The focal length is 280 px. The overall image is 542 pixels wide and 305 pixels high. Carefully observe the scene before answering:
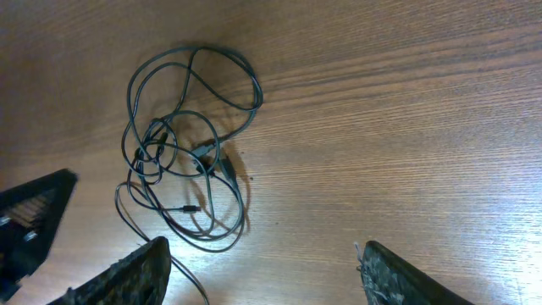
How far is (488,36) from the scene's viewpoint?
0.688 feet

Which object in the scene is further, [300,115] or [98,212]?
[98,212]

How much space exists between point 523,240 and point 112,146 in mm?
490

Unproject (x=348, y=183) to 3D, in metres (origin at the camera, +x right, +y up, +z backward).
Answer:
(0.080, -0.032, -0.276)

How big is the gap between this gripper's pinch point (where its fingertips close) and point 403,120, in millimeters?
203

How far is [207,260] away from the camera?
0.38 metres

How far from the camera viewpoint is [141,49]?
35.3 centimetres

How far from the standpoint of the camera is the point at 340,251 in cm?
29.3

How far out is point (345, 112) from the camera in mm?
264

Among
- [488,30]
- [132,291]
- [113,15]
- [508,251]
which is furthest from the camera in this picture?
[113,15]

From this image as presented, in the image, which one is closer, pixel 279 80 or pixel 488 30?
pixel 488 30

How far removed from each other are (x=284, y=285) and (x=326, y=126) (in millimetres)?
199

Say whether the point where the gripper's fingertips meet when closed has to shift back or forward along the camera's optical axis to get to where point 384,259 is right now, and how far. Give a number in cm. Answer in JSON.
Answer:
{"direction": "back", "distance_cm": 1.7}

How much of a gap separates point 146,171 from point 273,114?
8.42 inches

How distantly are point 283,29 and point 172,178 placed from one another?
0.776 feet

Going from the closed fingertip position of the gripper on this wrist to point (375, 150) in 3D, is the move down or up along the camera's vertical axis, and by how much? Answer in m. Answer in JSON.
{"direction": "up", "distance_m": 0.036}

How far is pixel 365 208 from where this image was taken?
27.4cm

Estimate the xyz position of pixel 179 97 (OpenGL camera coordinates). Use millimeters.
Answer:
(-112, 67, -343)

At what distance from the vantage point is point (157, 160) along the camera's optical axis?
1.212 ft

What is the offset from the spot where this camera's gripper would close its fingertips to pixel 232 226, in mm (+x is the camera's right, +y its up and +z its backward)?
(-45, -59, -251)

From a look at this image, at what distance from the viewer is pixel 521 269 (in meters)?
0.23

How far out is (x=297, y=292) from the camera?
0.33 metres

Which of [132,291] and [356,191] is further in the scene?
[356,191]

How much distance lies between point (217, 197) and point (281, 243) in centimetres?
9.7

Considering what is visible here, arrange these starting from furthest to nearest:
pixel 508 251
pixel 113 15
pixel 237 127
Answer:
pixel 113 15 → pixel 237 127 → pixel 508 251

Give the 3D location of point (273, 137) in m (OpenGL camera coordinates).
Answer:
(0.005, 0.015, -0.300)

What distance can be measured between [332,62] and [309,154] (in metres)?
0.09
